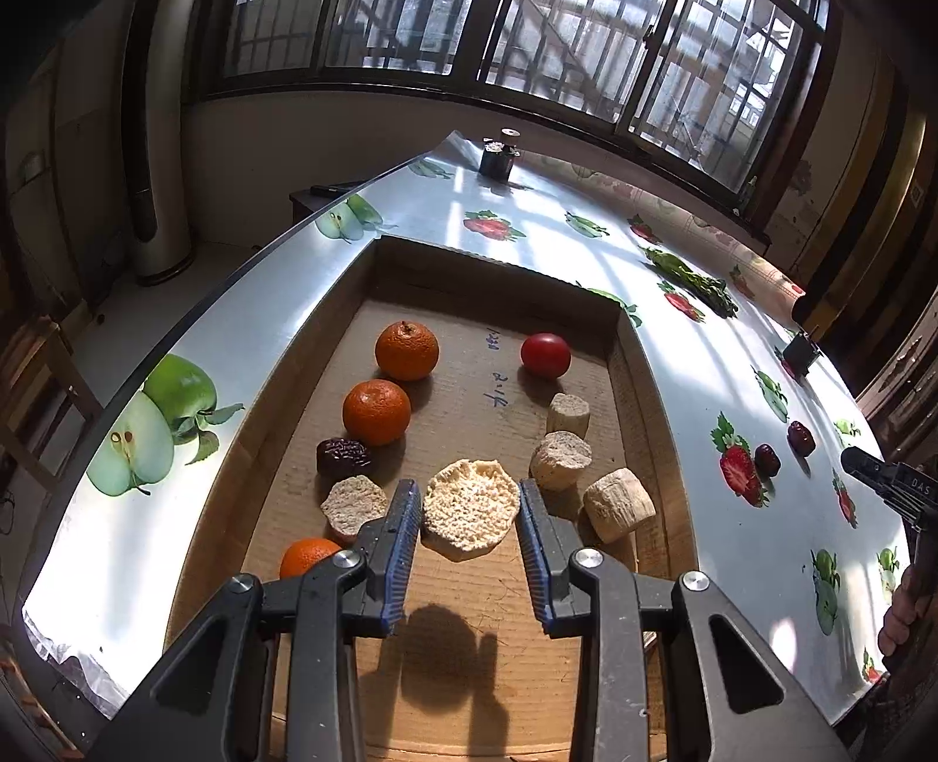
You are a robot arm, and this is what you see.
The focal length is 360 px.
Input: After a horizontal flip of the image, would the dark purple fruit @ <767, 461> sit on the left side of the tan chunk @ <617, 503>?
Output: yes
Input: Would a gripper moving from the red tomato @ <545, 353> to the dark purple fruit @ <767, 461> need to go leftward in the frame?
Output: no
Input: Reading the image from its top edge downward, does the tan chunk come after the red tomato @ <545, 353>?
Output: yes
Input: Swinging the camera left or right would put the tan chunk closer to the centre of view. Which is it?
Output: right
